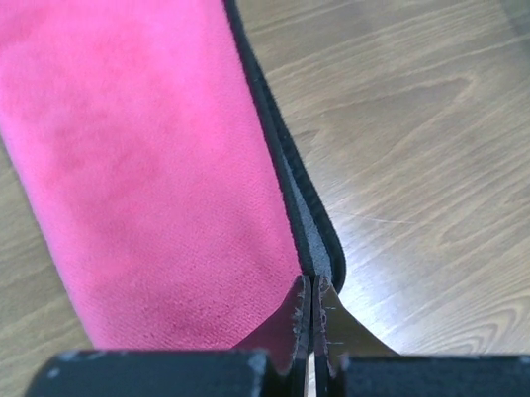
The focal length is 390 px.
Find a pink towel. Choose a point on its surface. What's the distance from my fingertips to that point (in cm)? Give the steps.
Where the fingertips would meet: pixel (311, 279), depth ~ 14.9 cm
Pink towel: pixel (128, 119), depth ~ 21.0 cm
Forward = object depth - fingertip depth = 21.0 - 14.9 = 6.1 cm
Right of the fingertips ~ -10.1 cm
Down from the fingertips ~ -8.1 cm
Distance = sqrt(forward**2 + right**2 + down**2) = sqrt(6.1**2 + (-10.1)**2 + (-8.1)**2) = 14.3 cm
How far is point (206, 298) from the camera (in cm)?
20.6
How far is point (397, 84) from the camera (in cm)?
27.4
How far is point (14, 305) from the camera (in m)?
0.195
